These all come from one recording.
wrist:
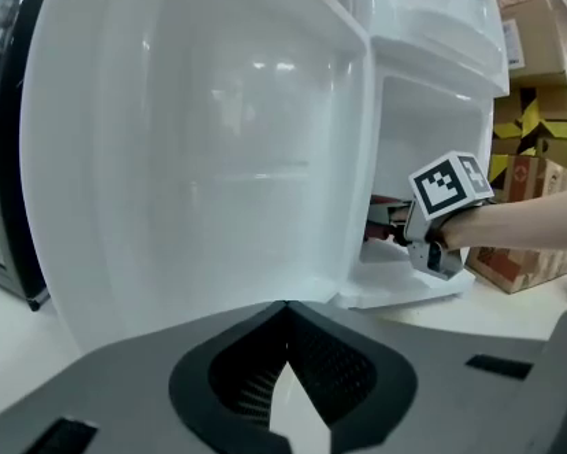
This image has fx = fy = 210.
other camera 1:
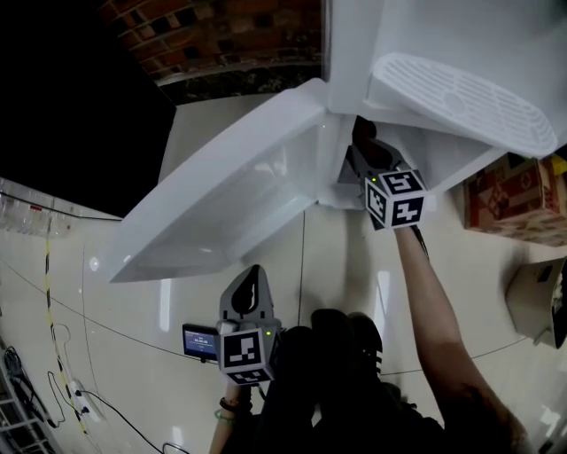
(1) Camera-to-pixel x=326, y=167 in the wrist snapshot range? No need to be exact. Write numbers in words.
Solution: Twenty-three centimetres.
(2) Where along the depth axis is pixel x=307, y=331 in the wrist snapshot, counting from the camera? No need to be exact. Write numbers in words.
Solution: Nine centimetres.
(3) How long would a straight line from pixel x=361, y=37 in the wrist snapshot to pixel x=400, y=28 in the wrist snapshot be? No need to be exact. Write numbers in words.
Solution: Seven centimetres.
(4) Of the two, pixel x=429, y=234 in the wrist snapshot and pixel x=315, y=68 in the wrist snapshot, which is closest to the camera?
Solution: Pixel x=315, y=68 in the wrist snapshot.
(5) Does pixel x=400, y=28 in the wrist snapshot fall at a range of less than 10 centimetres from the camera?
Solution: No.
